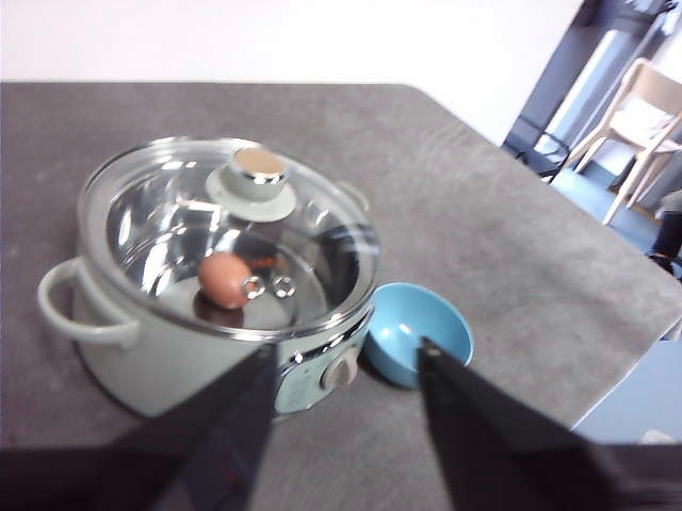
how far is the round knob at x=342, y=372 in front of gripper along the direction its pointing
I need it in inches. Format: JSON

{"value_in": 8.1}

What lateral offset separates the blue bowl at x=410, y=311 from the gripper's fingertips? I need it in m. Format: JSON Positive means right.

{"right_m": 0.069}

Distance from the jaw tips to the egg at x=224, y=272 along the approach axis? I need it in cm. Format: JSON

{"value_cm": 27.3}

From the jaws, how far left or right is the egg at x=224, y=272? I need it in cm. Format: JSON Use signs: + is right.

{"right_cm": -10.8}

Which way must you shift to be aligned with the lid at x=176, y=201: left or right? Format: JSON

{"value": "left"}

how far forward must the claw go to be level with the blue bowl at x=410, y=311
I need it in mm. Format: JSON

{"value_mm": 368}

